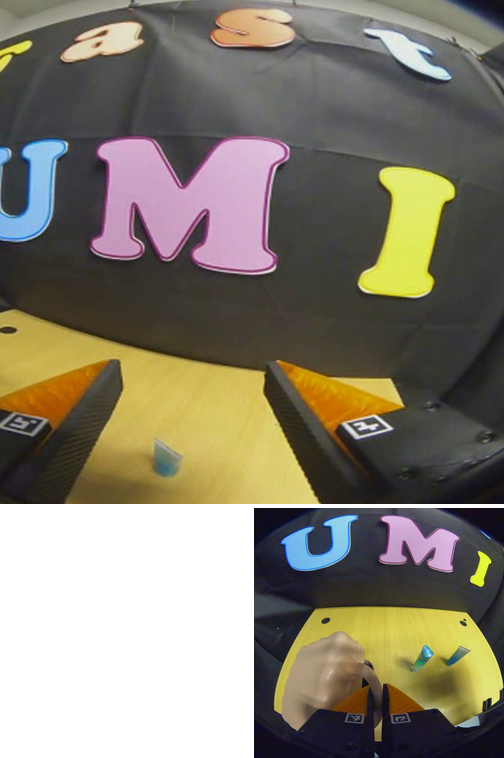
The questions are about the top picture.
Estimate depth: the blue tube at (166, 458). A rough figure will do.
Depth: 9 inches.

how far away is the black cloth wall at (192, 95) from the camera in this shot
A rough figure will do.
19 inches or so.

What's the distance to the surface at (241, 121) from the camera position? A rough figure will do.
The camera is 20 inches from the surface at (241, 121).

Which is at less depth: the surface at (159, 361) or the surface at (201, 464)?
The surface at (201, 464) is nearer the lens.

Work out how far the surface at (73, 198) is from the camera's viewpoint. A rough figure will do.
It's 21 inches away.

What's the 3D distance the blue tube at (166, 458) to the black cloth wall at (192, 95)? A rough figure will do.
Best guess: 27 inches.

